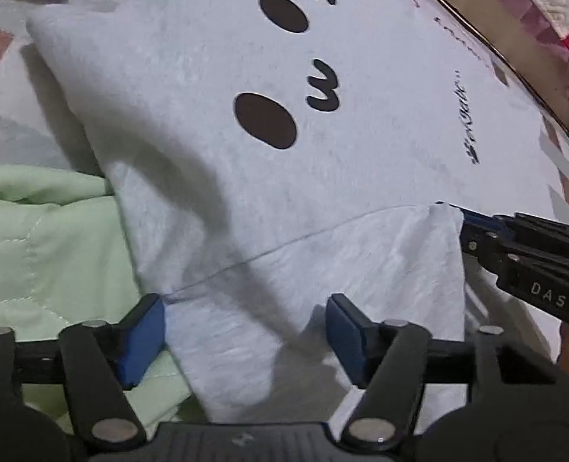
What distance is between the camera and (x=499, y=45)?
0.657m

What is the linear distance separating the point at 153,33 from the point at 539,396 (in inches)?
10.34

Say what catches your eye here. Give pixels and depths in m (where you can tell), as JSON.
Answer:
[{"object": "shirt", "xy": [271, 86], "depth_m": 0.284}, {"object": "sleeve", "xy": [324, 274]}]

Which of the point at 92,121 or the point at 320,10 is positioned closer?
the point at 92,121

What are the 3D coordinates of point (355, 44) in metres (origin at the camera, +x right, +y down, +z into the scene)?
(0.068, -0.169, 0.372)

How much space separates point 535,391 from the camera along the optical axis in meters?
0.069

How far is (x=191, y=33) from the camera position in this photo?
26.0 centimetres

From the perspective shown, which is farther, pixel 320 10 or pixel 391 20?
pixel 391 20

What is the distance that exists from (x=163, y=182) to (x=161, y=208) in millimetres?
12

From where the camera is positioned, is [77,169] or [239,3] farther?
[239,3]

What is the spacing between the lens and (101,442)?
58 mm

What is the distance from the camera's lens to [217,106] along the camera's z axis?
24.4 centimetres

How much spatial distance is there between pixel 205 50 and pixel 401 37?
27.1cm

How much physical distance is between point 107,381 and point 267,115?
0.221m

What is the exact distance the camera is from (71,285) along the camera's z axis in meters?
0.154

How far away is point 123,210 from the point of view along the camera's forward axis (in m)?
0.177

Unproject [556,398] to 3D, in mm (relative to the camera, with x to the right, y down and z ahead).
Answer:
(51, 32, 66)

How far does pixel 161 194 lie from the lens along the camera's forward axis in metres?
0.183
